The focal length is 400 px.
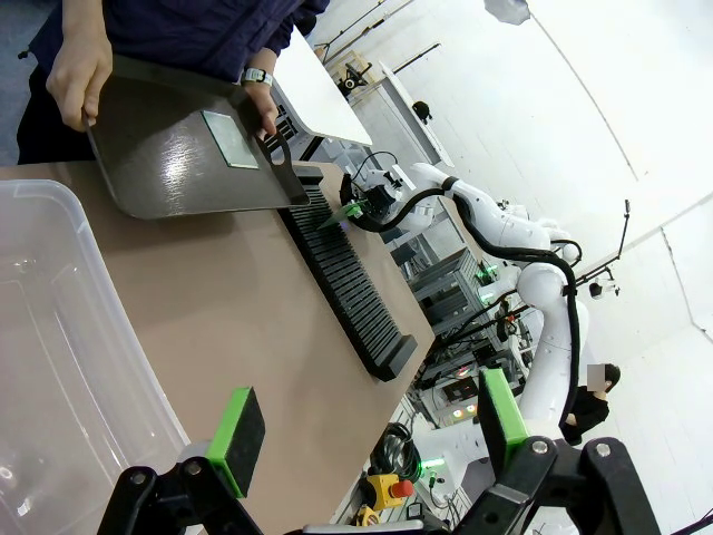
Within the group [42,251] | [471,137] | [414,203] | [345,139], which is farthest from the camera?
[471,137]

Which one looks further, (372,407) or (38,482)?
(372,407)

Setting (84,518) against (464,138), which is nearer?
(84,518)

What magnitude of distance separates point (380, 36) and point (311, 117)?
3486 mm

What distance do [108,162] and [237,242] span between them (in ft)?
0.880

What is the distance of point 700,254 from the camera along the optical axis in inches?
124.95

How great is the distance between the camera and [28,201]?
0.272m

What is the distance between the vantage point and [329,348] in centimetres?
71.0

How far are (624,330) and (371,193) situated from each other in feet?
13.525

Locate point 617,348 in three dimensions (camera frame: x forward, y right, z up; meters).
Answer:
(3.816, 2.919, -0.838)

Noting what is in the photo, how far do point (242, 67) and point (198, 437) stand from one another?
0.628 meters

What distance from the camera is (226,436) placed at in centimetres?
11.2

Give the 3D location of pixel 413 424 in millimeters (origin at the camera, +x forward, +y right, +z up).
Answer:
(1073, 160, -422)

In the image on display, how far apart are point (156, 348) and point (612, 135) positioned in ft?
14.020

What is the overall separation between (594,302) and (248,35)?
14.076 feet

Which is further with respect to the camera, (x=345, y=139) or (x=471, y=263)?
(x=471, y=263)

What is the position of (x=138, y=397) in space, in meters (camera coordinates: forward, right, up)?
(0.311, -0.193, -0.110)

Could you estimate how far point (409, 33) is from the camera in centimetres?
381.3

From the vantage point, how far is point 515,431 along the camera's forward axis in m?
0.101

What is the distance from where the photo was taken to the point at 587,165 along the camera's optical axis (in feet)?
11.500

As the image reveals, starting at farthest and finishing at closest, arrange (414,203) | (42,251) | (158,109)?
1. (414,203)
2. (158,109)
3. (42,251)

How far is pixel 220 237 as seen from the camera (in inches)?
23.92

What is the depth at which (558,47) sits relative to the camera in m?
3.271
